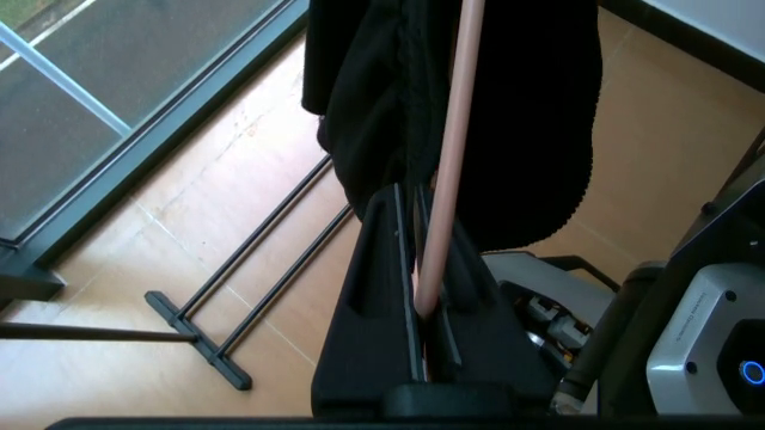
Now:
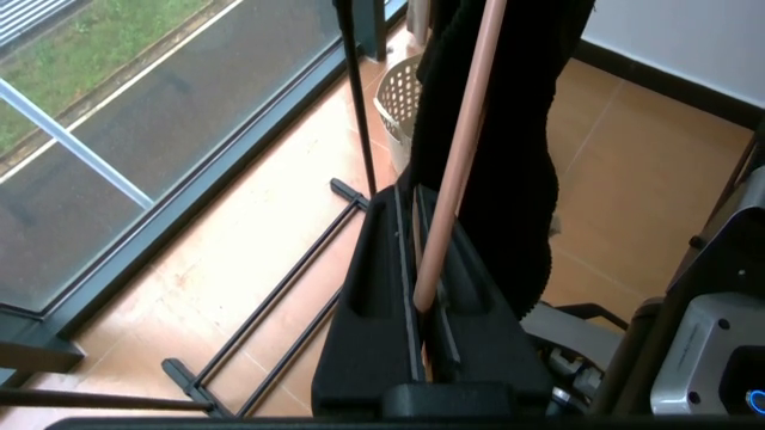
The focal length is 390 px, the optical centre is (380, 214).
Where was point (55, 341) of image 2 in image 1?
[33, 269]
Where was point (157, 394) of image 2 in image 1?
[141, 325]
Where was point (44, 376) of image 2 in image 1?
[24, 304]
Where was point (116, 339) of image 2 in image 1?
[97, 270]
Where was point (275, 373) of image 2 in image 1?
[259, 309]
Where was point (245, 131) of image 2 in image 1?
[228, 58]
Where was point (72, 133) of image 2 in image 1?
[36, 48]
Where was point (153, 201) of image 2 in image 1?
[131, 128]
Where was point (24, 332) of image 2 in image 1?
[1, 260]
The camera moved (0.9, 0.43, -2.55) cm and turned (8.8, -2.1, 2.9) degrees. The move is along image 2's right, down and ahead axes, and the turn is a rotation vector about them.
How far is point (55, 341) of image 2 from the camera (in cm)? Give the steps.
In image 1: (33, 269)
Lens distortion: small
Corrected for the turn = (33, 269) rotated by (-8.8, 2.1, -2.9) degrees = (50, 347)
Disparity in y = 347 − 341 = 6 px, too small to triangulate
Depth by eye ≈ 107.9 cm
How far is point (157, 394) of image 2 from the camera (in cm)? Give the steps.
In image 1: (141, 325)
Lens distortion: small
Corrected for the turn = (141, 325) rotated by (-8.8, 2.1, -2.9) degrees = (154, 402)
Disparity in y = 402 − 394 = 8 px, too small to triangulate
Depth by eye ≈ 106.7 cm
